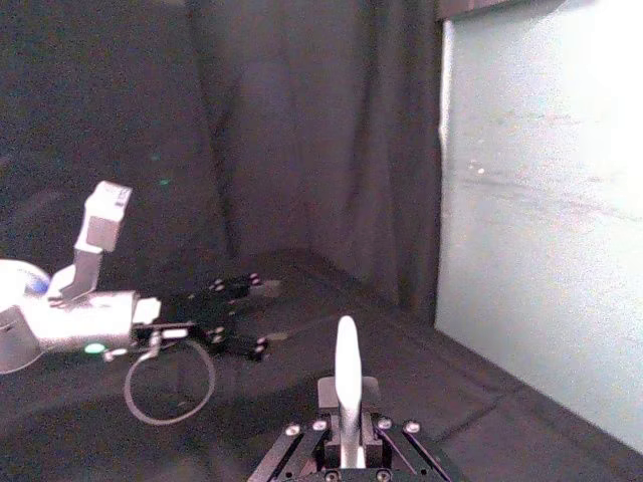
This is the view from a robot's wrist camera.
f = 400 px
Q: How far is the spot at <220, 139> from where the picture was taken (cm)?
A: 77.8
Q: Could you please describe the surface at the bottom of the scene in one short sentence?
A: It is a flat surface covered in dark cloth.
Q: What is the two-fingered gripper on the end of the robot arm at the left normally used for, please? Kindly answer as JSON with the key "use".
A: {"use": "grasping and holding objects"}
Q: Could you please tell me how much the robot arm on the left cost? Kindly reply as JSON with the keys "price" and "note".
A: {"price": null, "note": "The price can't be told from the photo."}
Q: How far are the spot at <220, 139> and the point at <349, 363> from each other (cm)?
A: 70.9
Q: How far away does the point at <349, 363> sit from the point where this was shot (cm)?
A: 14.7
